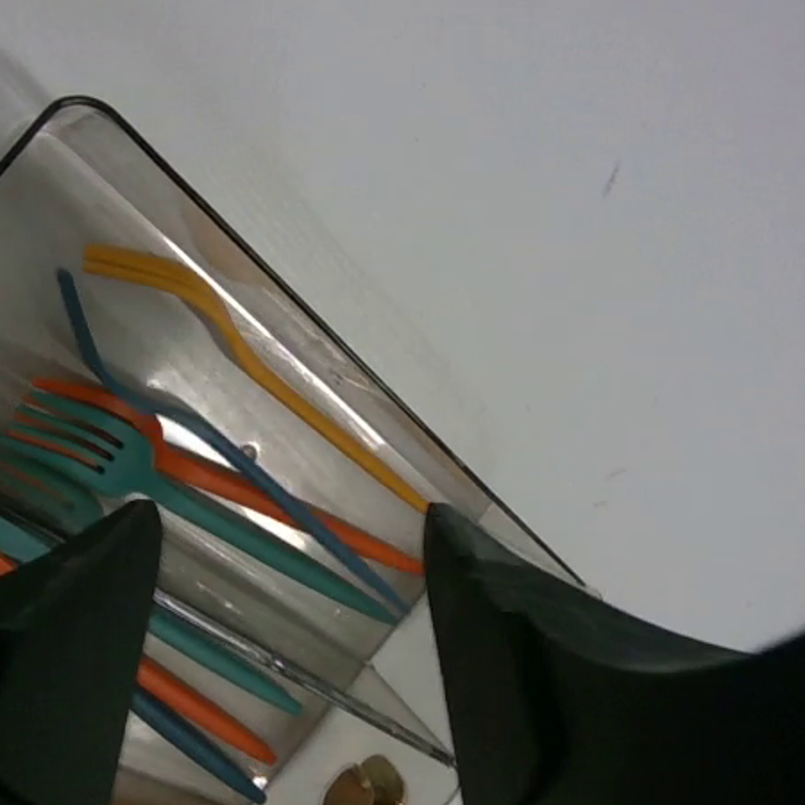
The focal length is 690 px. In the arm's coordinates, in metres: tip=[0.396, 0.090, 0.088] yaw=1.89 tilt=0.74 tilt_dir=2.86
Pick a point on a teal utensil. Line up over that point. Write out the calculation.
Teal utensil: at (110, 460)
Going straight down, the gripper lands at: (172, 420)
Gap right in the picture: about -0.021 m
Gap up in the picture: about -0.009 m
Picture right, in the arm's axes = (cos(yaw), sin(yaw)) = (cos(1.89), sin(1.89)) = (-0.314, 0.949)
Picture up, in the arm's axes = (-sin(yaw), cos(yaw)) = (-0.949, -0.314)
Move = gap right * picture right + gap up * picture up = -0.021 * (-0.314, 0.949) + (-0.009) * (-0.949, -0.314) = (0.015, -0.017) m
Goal = tip + move = (0.396, 0.090) + (0.015, -0.017) = (0.411, 0.073) m
Length of the move = sqrt(0.015^2 + (-0.017)^2) = 0.023 m
Lined up to begin with (within 0.02 m)? 0.023 >= 0.02, so no
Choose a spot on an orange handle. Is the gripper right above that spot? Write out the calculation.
Orange handle: at (177, 464)
Going straight down, the gripper lands at: (172, 420)
Gap right in the picture: about 0.000 m
Gap up in the picture: about -0.015 m
Picture right, in the arm's axes = (cos(yaw), sin(yaw)) = (cos(1.89), sin(1.89)) = (-0.314, 0.949)
Picture up, in the arm's axes = (-sin(yaw), cos(yaw)) = (-0.949, -0.314)
Move = gap right * picture right + gap up * picture up = 0.000 * (-0.314, 0.949) + (-0.015) * (-0.949, -0.314) = (0.014, 0.005) m
Goal = tip + move = (0.396, 0.090) + (0.014, 0.005) = (0.410, 0.095) m
Length of the move = sqrt(0.014^2 + 0.005^2) = 0.015 m
Lined up (within 0.02 m)? 0.015 < 0.02, so yes
